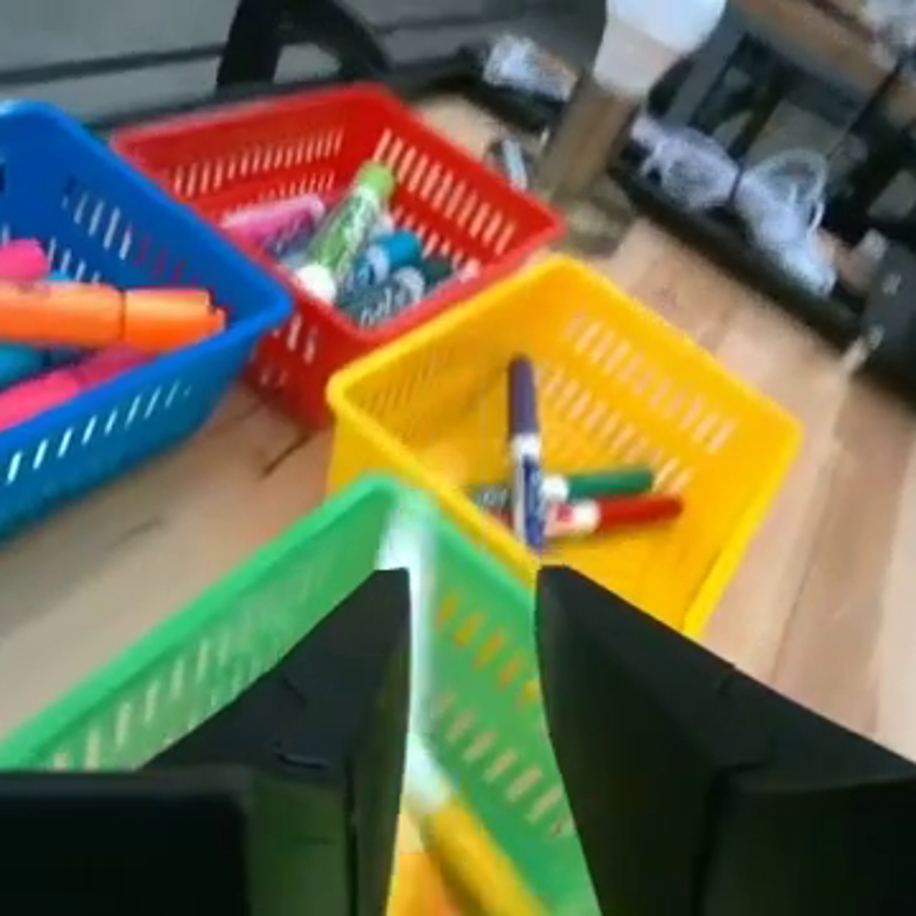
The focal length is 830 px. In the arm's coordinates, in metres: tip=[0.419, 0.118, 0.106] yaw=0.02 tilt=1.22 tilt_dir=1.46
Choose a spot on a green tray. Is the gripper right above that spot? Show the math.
Green tray: pixel (222, 637)
Spot straight below the gripper: below the picture
Offset right in the picture ~ -0.027 m
Offset up in the picture ~ 0.036 m
Picture right, in the arm's axes = (cos(yaw), sin(yaw)) = (cos(0.02), sin(0.02)) = (1.000, 0.020)
Picture up, in the arm's axes = (-sin(yaw), cos(yaw)) = (-0.020, 1.000)
Move = offset right * picture right + offset up * picture up = -0.027 * (1.000, 0.020) + 0.036 * (-0.020, 1.000) = (-0.028, 0.035) m
Target = tip + move = (0.419, 0.118) + (-0.028, 0.035) = (0.391, 0.153) m
Distance to move = sqrt((-0.028)**2 + 0.035**2) = 0.045 m
Lined up (within 0.02 m)? 0.045 >= 0.02, so no
